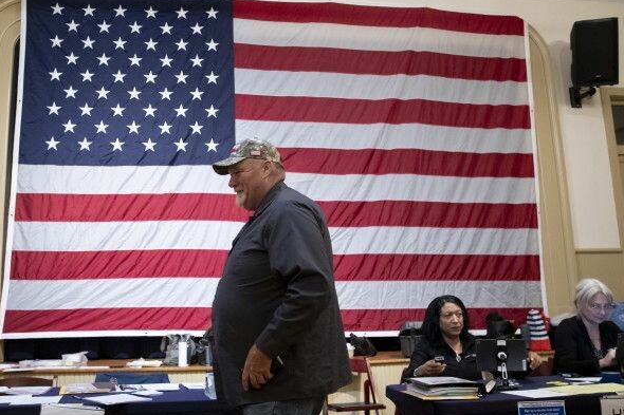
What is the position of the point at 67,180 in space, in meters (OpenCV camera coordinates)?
(-1.92, -0.22, 4.78)

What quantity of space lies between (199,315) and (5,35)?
2.81 metres

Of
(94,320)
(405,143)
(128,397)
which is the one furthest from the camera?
(405,143)

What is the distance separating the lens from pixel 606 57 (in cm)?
582

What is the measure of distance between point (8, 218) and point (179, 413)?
3.08 metres

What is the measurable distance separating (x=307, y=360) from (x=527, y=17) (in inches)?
211

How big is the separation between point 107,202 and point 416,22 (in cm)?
319

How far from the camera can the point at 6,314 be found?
448cm

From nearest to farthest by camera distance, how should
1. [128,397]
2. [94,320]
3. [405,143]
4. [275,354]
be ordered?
1. [275,354]
2. [128,397]
3. [94,320]
4. [405,143]

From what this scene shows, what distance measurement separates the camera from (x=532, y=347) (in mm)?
5210

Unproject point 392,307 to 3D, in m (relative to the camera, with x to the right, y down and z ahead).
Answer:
(0.66, 0.83, 5.16)

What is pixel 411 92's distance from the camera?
18.4 feet

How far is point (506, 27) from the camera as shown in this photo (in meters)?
5.97

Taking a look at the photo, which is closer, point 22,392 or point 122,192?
point 22,392

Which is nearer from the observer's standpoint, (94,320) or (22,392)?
(22,392)

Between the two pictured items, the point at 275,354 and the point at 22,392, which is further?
the point at 22,392

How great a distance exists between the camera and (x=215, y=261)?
16.0 feet

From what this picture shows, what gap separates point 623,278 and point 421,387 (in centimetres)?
412

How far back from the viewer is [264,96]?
529 centimetres

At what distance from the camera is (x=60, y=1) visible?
5.09 metres

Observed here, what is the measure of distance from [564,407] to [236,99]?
3675 mm

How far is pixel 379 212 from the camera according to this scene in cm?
530

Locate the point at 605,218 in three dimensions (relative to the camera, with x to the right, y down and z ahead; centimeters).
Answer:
(269, 10, 592)
